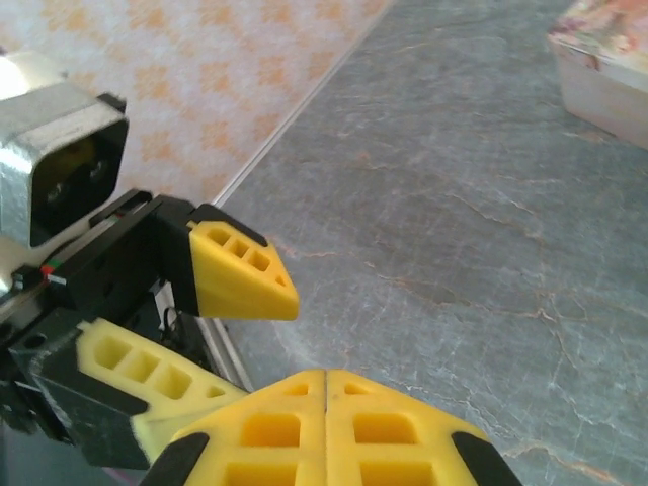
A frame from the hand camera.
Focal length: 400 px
distance camera to the spot at x=208, y=389 ... 5.4 in
measured depth of the spot at x=524, y=91 ... 15.7 in
estimated depth of the spot at x=117, y=211 ... 7.5 in
depth of the spot at x=413, y=432 ... 2.7 in
the spot at x=410, y=35 z-depth ... 21.2 in
z offset the spot at x=624, y=151 from the spot at x=82, y=95 ... 7.4 in
line length the spot at x=208, y=389 to the spot at x=117, y=211 ... 4.0 in
the spot at x=410, y=35 to the spot at x=524, y=91 dist ... 8.3 in
